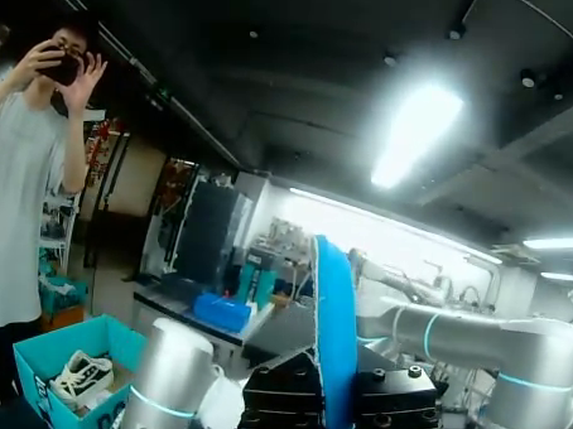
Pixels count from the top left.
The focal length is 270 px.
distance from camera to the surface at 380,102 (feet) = 8
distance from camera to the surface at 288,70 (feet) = 9
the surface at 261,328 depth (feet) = 5
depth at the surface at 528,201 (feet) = 8
